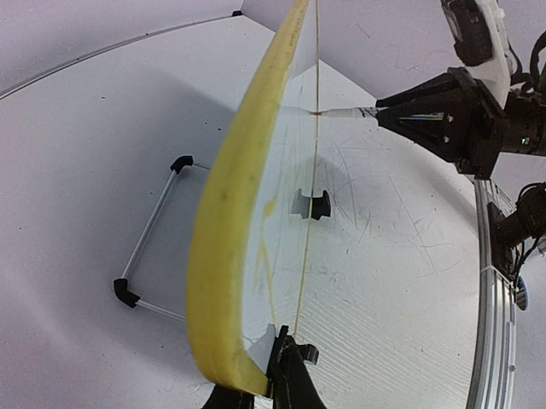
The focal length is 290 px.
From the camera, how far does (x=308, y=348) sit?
0.705ft

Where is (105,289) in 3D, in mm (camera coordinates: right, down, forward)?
(-128, 72, 200)

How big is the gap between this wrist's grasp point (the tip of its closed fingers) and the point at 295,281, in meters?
0.178

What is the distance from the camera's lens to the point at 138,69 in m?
0.367

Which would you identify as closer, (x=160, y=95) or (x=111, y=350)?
(x=111, y=350)

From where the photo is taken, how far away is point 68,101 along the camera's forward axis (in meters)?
0.288

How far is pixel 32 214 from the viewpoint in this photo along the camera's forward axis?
20.4 cm

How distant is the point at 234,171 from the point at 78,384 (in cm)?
21.2

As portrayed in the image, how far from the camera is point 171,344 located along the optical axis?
0.196 metres

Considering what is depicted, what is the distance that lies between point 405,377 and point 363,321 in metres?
0.084

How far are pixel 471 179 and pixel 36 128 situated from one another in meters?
0.829

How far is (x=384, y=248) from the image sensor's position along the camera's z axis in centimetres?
33.8

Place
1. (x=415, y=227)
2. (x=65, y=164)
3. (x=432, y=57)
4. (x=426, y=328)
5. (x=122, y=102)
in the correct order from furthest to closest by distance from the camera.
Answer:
(x=432, y=57) > (x=415, y=227) > (x=122, y=102) > (x=426, y=328) > (x=65, y=164)

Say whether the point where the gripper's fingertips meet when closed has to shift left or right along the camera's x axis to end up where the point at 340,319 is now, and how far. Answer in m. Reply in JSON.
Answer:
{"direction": "right", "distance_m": 0.073}

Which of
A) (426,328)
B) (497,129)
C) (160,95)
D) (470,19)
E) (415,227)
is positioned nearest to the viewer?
(470,19)

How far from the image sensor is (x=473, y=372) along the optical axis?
0.273 m

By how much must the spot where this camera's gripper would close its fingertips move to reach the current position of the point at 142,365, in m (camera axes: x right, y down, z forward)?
(-0.092, 0.072, 0.085)

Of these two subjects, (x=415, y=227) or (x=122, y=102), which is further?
(x=415, y=227)

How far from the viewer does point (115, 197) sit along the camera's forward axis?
24.8 centimetres

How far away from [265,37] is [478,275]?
63.9 cm

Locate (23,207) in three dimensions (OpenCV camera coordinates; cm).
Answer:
(-22.3, 0.7, 20.3)

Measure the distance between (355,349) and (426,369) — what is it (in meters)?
0.107

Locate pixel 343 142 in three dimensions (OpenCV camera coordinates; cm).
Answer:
(12.1, -8.8, 43.5)

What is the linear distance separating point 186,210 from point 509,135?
303 millimetres

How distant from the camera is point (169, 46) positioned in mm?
429

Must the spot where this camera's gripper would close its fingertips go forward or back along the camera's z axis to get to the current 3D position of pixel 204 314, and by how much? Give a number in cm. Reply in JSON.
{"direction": "back", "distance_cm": 4.2}

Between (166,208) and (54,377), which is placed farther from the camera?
(166,208)
